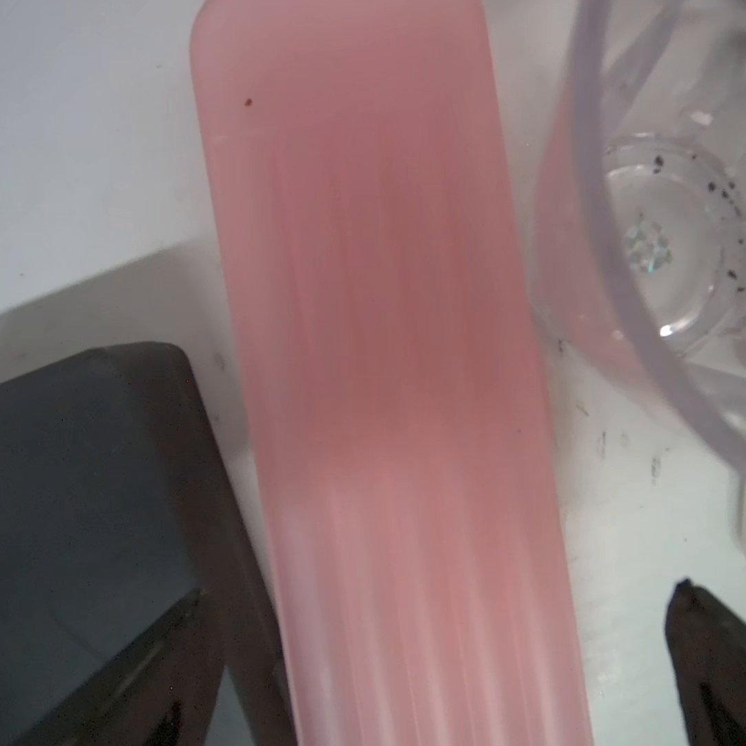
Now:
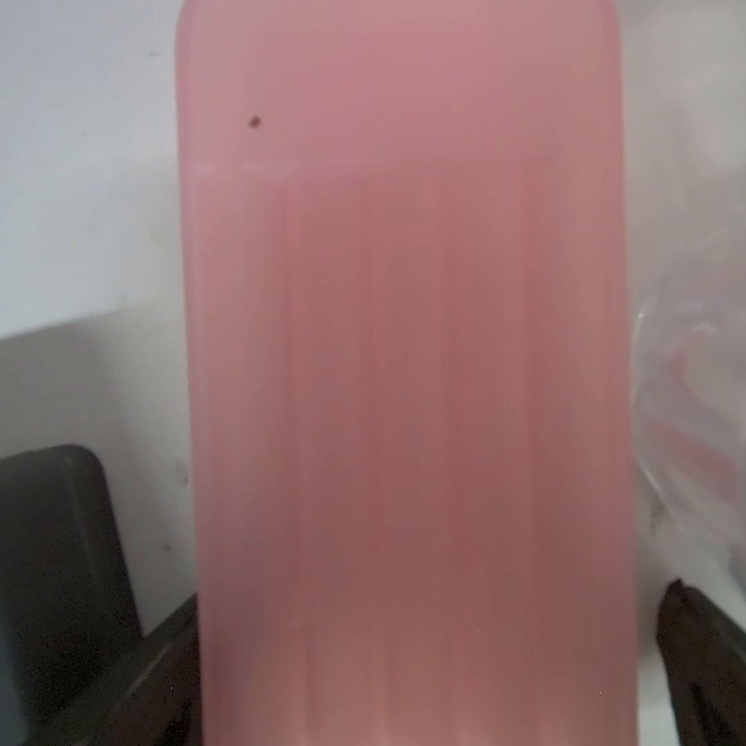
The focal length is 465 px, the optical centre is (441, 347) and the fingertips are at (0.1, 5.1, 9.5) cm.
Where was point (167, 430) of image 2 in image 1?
[226, 328]
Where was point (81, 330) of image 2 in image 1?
[160, 262]
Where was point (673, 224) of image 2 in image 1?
[543, 144]
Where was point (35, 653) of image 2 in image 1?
[169, 464]
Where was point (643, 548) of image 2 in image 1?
[548, 367]
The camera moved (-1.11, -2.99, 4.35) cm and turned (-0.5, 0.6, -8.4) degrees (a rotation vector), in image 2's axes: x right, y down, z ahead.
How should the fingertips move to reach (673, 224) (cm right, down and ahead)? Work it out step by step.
Same point in image 1: (543, 144)
Lens distortion: small
With the camera's turn undone = (543, 144) rotated by (0.5, -0.6, 8.4) degrees = (567, 156)
Shift in x = 567 - 673 = -106 px
Pixels from centre = 567 - 441 = 126 px
Depth = (focal length * move right - pixels from centre * move ahead) / shift = (465 * (-1.11) - 126 * 4.35) / (-106) = (-516.15 - 548.1) / (-106) = -1064.25 / (-106) = 10.0 cm
Right of the camera = (x - centre x) * depth / focal length = (673 - 441) * 10.0 / 465 = 5.0 cm
Down from the camera = (y - centre y) * depth / focal length = (224 - 347) * 10.0 / 465 = -2.6 cm
Offset = (right, down, depth) - fingertips = (5.0, -2.6, 10.0) - (0.1, 5.1, 9.5) = (4.9, -7.7, 0.5) cm
If I closed now, would that point be between the fingertips? no
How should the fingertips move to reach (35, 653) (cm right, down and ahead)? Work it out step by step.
Same point in image 1: (169, 464)
Lens distortion: small
With the camera's turn undone = (169, 464) rotated by (0.5, -0.6, 8.4) degrees = (149, 419)
Shift in y = 419 - 653 = -234 px
Pixels from centre = 419 - 347 = 72 px
Depth = (focal length * move down - pixels from centre * move ahead) / shift = (465 * (-2.99) - 72 * 4.35) / (-234) = (-1390.35 - 313.2) / (-234) = -1703.55 / (-234) = 7.3 cm
Right of the camera ≈ -6.4 cm
Down from the camera ≈ 4.5 cm
Offset = (right, down, depth) - fingertips = (-6.4, 4.5, 7.3) - (0.1, 5.1, 9.5) = (-6.5, -0.6, -2.2) cm
If I closed now, would that point be between the fingertips? no
